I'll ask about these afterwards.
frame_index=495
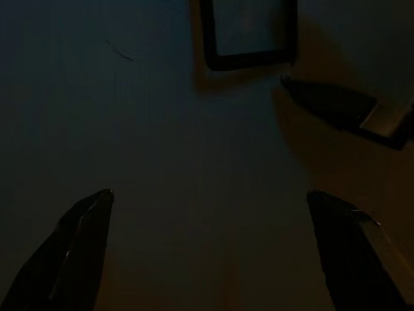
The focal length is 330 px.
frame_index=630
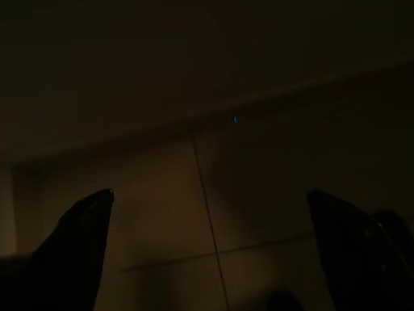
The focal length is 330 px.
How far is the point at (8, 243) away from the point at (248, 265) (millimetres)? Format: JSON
{"estimate_mm": 464}
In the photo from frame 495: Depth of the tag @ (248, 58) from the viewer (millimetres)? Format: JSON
{"estimate_mm": 206}
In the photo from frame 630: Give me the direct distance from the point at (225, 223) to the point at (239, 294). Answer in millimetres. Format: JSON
{"estimate_mm": 133}
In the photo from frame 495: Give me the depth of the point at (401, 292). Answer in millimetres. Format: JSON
{"estimate_mm": 65}
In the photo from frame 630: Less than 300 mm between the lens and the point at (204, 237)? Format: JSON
{"estimate": false}
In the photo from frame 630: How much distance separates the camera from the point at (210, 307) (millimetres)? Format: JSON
{"estimate_mm": 612}
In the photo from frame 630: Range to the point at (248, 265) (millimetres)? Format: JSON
{"estimate_mm": 623}
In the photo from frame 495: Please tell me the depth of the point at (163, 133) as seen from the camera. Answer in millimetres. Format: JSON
{"estimate_mm": 209}
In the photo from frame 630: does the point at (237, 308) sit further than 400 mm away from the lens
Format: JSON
{"estimate": true}
